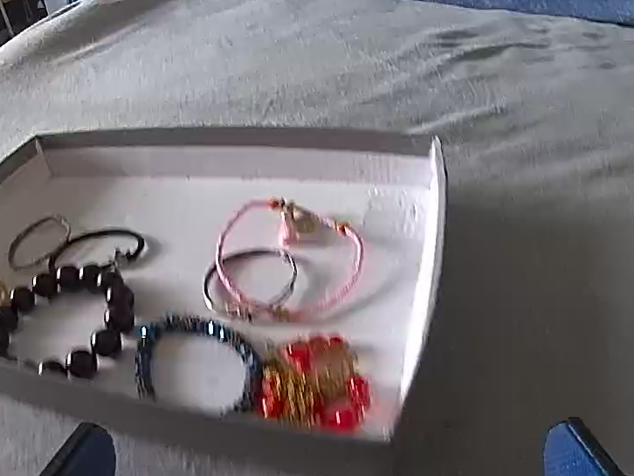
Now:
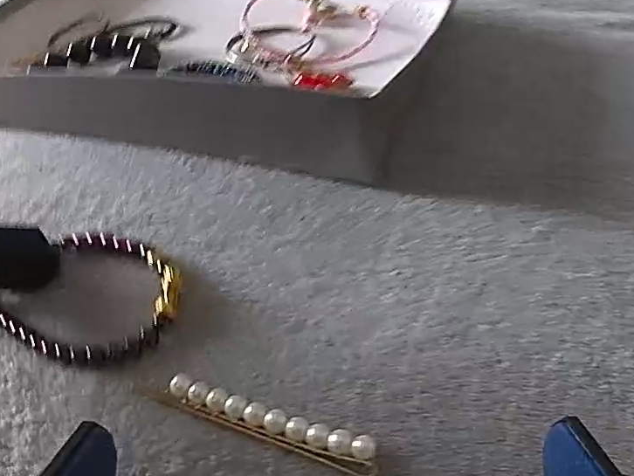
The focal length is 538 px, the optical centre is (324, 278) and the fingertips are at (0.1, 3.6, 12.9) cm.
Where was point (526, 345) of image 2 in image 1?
out of view
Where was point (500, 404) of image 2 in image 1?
out of view
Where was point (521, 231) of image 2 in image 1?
out of view
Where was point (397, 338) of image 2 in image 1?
out of view
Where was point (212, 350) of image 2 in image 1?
out of view
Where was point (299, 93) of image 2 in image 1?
[316, 437]
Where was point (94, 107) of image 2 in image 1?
[83, 406]
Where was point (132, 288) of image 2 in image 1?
out of view
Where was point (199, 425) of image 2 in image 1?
out of view
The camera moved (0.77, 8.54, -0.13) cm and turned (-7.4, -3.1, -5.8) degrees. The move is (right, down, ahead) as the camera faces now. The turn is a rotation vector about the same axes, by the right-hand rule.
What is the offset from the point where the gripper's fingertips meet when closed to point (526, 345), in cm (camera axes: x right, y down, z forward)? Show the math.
Match in image 1: out of view, so can't triangulate
Depth ≈ 14.1 cm
Right of the camera ≈ 5.6 cm
Down from the camera ≈ 1.8 cm
From the fingertips = (right, down, depth) - fingertips = (5.6, 1.8, 14.1) - (0.1, 3.6, 12.9) = (5.5, -1.8, 1.2) cm
Between the fingers? no
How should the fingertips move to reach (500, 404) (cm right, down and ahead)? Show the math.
Match in image 1: out of view, so can't triangulate
Depth ≈ 13.0 cm
Right of the camera ≈ 4.5 cm
Down from the camera ≈ 3.2 cm
From the fingertips = (right, down, depth) - fingertips = (4.5, 3.2, 13.0) - (0.1, 3.6, 12.9) = (4.4, -0.4, 0.1) cm
Between the fingers? maybe
